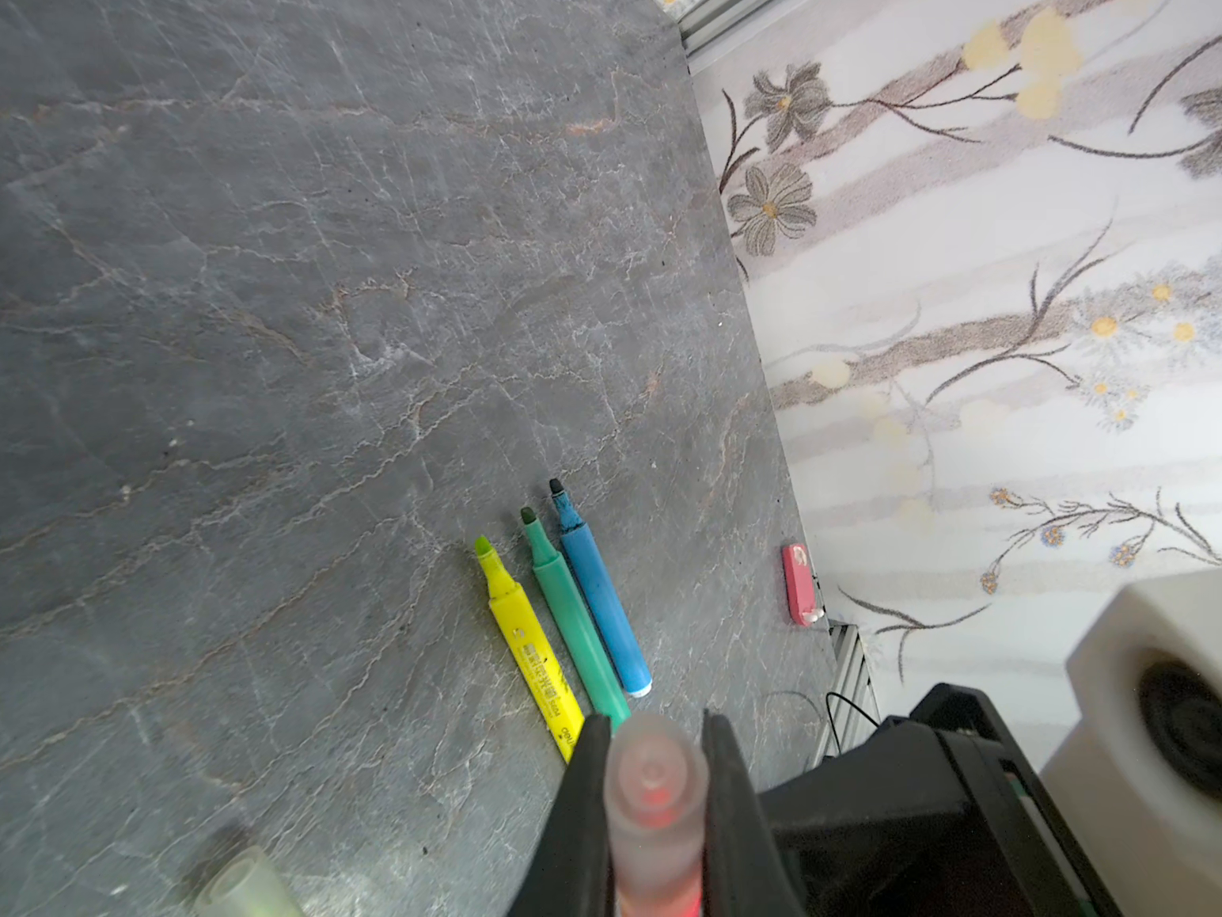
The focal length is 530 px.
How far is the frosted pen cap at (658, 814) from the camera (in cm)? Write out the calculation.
Physical span ≈ 1.3 cm
Opposite edges: (605, 814), (704, 814)
Span in pixels = 704 − 605 = 99 px
Depth = focal length × physical span ÷ span in pixels = 530 × 1.3 ÷ 99 = 7.0 cm
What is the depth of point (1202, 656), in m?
0.071
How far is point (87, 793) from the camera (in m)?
0.124
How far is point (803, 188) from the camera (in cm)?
62.8
